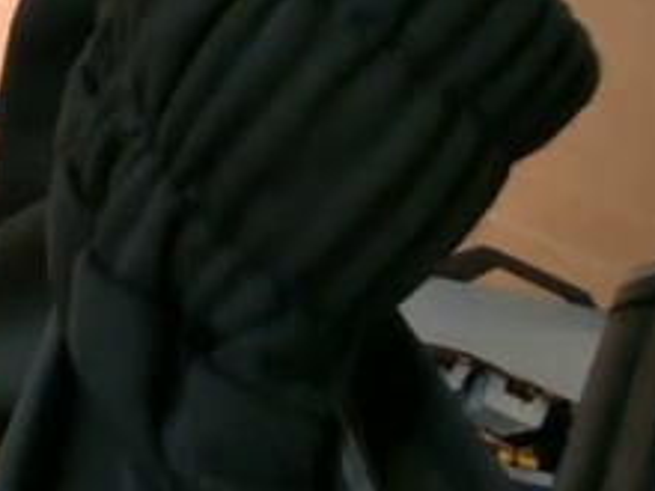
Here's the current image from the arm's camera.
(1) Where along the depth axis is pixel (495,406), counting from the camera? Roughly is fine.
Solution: 114 cm
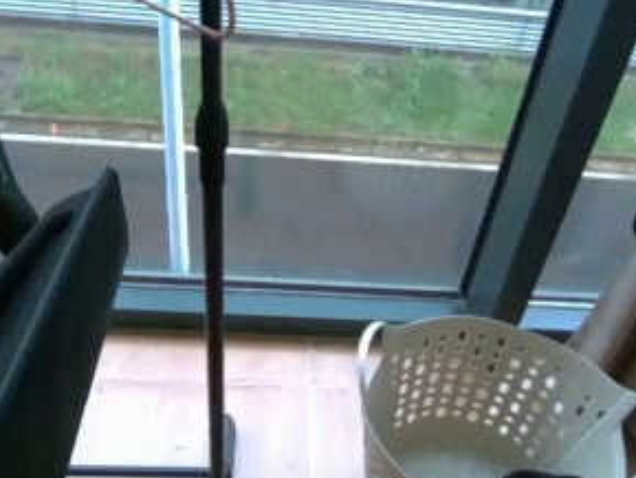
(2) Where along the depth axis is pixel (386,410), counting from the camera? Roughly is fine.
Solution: 129 cm
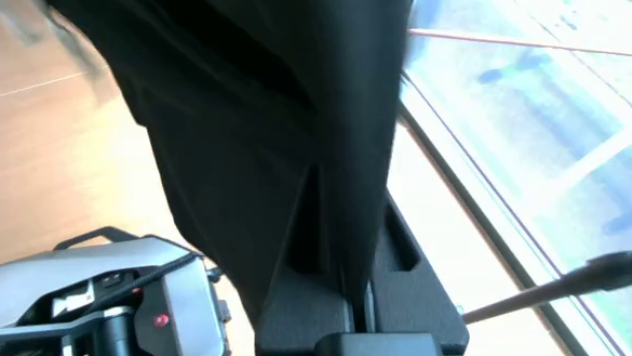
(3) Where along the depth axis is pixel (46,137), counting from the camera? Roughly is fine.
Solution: 130 cm
